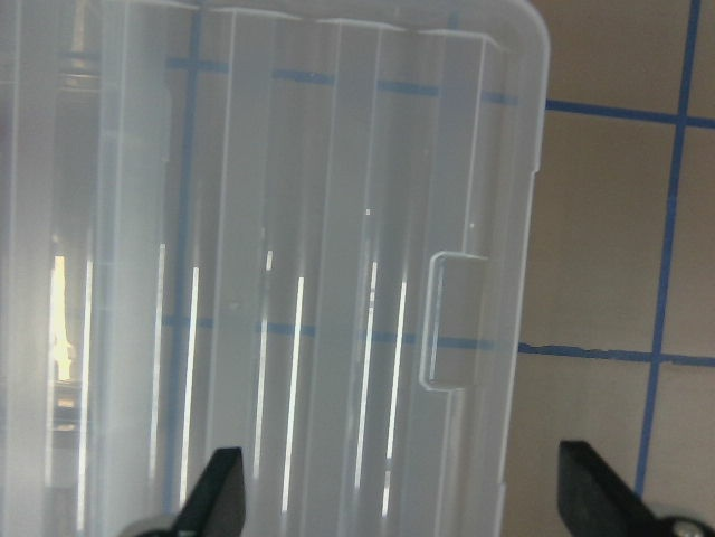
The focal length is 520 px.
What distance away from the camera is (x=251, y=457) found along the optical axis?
0.508m

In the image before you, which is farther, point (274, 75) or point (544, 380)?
point (544, 380)

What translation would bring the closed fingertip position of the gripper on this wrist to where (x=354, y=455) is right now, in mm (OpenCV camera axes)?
(-17, 128, 355)

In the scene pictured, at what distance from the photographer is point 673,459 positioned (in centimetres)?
53.8

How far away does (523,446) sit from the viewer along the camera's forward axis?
52.7 cm

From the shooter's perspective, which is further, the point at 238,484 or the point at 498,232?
the point at 498,232

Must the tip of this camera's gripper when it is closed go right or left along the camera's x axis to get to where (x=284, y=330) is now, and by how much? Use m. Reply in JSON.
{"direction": "left", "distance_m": 0.085}

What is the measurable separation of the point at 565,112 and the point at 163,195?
0.392m

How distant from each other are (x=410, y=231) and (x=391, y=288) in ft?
0.191

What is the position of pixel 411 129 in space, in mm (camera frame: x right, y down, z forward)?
(49, -133, 496)

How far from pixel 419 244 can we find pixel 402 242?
0.017m

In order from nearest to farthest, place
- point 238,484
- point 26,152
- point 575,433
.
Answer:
point 238,484 < point 26,152 < point 575,433

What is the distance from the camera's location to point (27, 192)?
1.550 feet

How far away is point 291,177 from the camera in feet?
1.613

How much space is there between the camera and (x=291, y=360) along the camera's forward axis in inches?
19.86

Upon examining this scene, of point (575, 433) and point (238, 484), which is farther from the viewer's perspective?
point (575, 433)

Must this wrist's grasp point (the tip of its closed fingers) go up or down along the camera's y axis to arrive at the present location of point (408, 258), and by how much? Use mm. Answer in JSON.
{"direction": "up", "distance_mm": 67}

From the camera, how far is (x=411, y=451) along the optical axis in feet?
1.703

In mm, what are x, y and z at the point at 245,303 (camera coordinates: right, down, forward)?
(-110, 34, 497)

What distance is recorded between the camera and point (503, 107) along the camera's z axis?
499mm

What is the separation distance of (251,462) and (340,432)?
9.1cm

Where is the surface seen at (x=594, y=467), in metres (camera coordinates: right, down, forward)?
(0.058, 0.049, 0.128)

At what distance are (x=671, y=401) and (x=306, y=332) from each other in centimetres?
38.2

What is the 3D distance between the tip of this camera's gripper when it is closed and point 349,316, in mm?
346

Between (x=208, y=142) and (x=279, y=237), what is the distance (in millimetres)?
110

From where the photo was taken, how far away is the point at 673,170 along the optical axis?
0.515 m

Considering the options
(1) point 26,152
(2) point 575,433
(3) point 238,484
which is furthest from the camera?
(2) point 575,433
